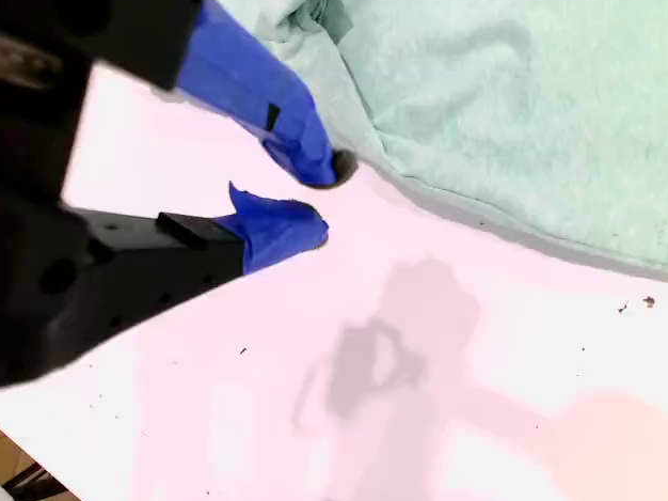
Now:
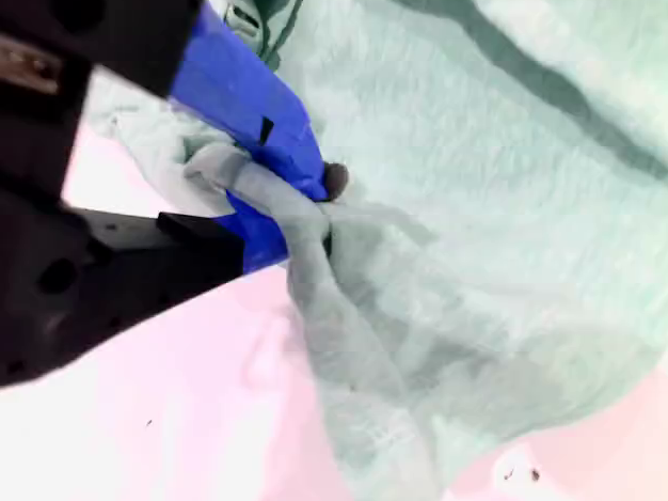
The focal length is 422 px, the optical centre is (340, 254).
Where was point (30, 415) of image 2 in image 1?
[97, 394]
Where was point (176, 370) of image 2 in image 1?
[256, 322]
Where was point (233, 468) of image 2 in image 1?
[322, 409]
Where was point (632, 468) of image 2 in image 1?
out of view
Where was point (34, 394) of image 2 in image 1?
[101, 373]
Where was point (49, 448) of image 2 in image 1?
[119, 424]
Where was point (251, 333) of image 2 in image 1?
[335, 273]
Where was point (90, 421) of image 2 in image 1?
[163, 389]
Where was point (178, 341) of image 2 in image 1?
[258, 293]
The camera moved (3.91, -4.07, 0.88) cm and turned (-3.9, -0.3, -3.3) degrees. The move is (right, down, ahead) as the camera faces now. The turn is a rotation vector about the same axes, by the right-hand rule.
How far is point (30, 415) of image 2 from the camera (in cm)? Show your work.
In image 1: (97, 394)
Lens distortion: small
Without the rotation = (97, 394) rotated by (3.9, 0.3, 3.3) degrees = (98, 349)
Parallax in x = 98 - 30 = 68 px
Pixels from centre = 98 - 340 = -242 px
Depth = (focal length * move right - pixels from centre * move ahead) / parallax = (422 * 3.91 - (-242) * 0.88) / 68 = (1650.02 - (-212.96)) / 68 = 1862.98 / 68 = 27.4 cm
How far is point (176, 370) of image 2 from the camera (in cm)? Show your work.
In image 1: (256, 322)
Lens distortion: small
Without the rotation = (256, 322) rotated by (3.9, 0.3, 3.3) degrees = (256, 288)
Parallax in y = 288 - 370 = -82 px
Pixels from centre = 288 - 254 = 34 px
Depth = (focal length * move down - pixels from centre * move ahead) / parallax = (422 * (-4.07) - 34 * 0.88) / (-82) = (-1717.54 - 29.92) / (-82) = -1747.46 / (-82) = 21.3 cm
